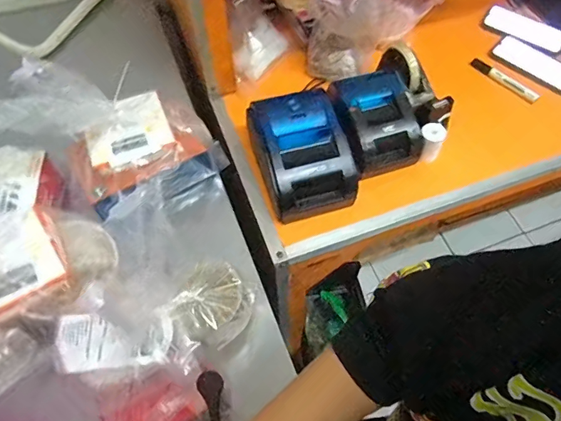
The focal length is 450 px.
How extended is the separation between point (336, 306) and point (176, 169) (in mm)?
702

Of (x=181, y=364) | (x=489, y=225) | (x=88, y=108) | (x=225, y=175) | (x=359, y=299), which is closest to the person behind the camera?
(x=181, y=364)

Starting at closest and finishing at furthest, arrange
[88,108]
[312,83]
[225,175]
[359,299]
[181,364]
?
[181,364] < [88,108] < [225,175] < [312,83] < [359,299]

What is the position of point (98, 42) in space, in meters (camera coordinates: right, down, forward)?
(-0.353, -0.329, 0.914)

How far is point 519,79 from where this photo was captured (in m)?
0.863

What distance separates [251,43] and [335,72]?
16.0cm

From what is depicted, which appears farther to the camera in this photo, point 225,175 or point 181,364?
point 225,175

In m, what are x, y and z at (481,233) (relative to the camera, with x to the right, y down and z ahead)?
(0.765, 0.087, 1.658)

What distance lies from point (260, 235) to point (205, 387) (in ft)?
0.924

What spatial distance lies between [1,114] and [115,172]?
14.2 cm

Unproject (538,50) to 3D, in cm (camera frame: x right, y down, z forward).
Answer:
(53.4, -33.1, 89.4)

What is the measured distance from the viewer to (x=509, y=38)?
2.952 feet

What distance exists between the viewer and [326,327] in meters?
1.207

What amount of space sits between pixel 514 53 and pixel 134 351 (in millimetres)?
880

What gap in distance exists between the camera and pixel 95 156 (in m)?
0.602

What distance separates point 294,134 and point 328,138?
0.050 meters

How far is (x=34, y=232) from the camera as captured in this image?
0.542 metres

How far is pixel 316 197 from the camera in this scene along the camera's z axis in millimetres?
679

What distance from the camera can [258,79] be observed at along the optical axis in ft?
2.765

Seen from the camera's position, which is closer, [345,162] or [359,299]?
[345,162]

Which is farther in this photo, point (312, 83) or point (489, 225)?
point (489, 225)

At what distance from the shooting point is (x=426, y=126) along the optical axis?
0.704 meters

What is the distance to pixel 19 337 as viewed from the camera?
534mm
